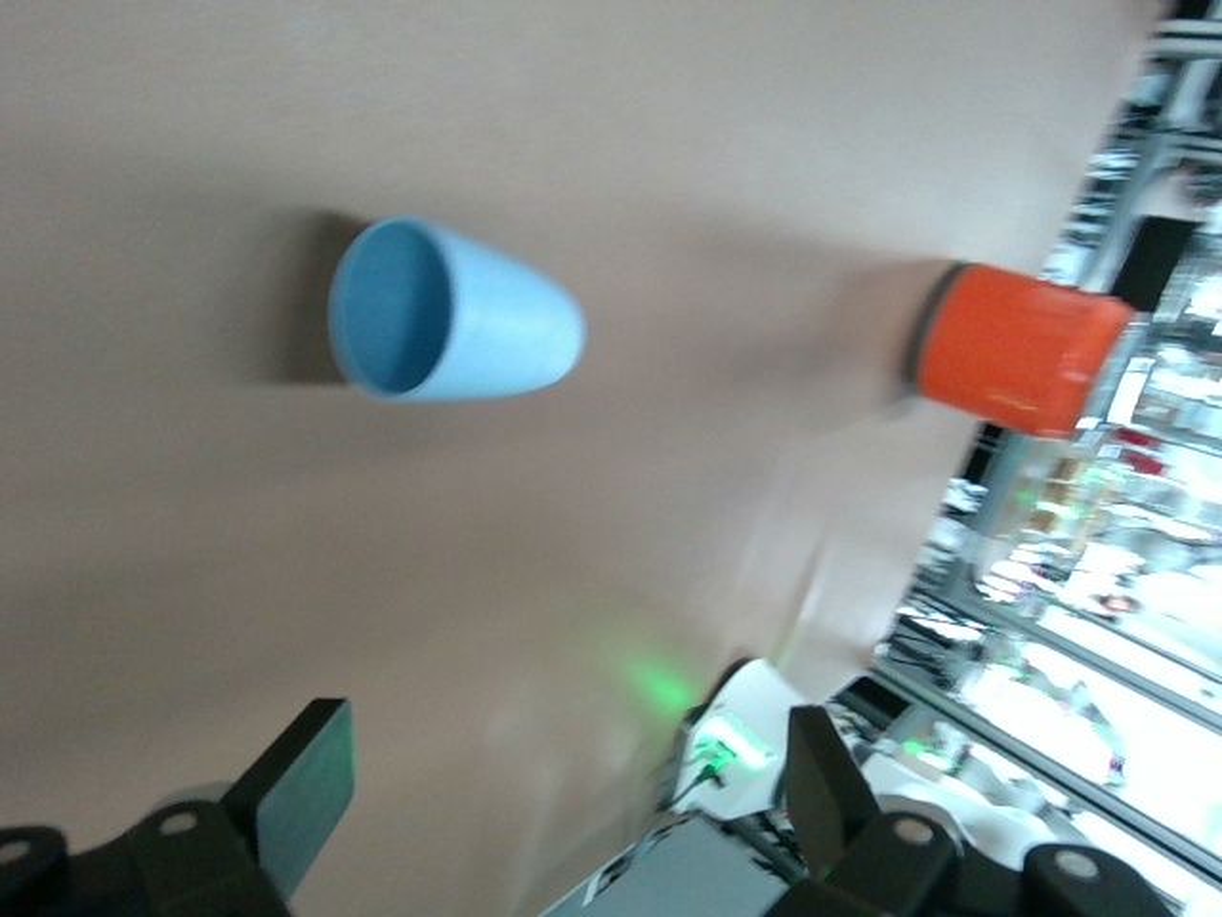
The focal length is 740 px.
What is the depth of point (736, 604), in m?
0.84
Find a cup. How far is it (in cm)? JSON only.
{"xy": [461, 348], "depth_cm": 29.9}
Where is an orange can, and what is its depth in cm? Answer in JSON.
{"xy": [1012, 348], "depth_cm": 85.8}
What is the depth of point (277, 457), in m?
0.34
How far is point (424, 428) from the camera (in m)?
0.41
